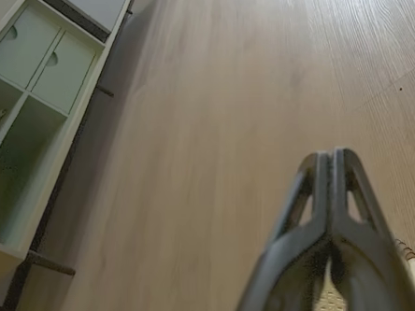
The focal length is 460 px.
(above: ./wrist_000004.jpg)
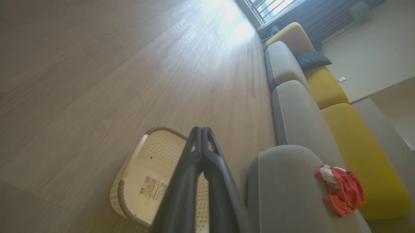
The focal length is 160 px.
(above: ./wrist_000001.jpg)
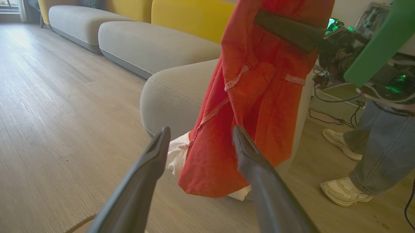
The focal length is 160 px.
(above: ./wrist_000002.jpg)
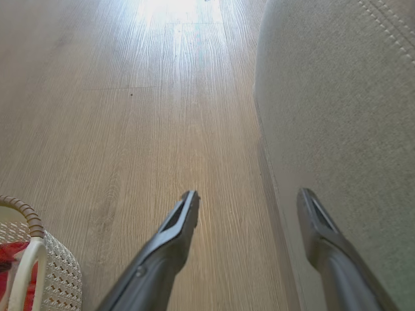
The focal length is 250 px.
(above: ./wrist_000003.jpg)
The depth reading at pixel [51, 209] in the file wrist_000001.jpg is 12.7 in.
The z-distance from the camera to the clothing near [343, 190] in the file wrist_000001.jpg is 20.5 in.
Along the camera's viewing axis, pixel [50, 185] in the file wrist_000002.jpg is 20.5 in out.
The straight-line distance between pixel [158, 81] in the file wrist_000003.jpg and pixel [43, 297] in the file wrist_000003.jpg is 19.5 in.
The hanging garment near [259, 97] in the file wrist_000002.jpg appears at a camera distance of 6.8 in.
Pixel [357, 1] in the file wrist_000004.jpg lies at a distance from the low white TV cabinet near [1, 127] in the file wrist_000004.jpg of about 45.3 in.
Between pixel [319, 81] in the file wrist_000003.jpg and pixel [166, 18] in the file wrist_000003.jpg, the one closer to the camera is pixel [319, 81] in the file wrist_000003.jpg.
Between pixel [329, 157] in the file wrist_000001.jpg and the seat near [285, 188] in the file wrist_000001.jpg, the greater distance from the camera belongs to pixel [329, 157] in the file wrist_000001.jpg.
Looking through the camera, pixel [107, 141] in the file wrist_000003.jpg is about 21.1 in away.
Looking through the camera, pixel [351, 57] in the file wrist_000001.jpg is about 95.2 in away.
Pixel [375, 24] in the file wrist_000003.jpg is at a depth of 5.4 in.
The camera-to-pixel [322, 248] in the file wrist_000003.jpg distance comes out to 3.0 in.
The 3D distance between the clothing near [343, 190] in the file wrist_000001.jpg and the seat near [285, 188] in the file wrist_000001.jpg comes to 7.3 in.
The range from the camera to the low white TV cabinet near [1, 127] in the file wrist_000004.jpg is 62.8 in.
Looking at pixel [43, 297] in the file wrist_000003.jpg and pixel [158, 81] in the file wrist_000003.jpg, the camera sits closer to pixel [43, 297] in the file wrist_000003.jpg.
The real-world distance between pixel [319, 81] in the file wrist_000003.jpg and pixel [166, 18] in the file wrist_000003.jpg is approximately 30.6 in.
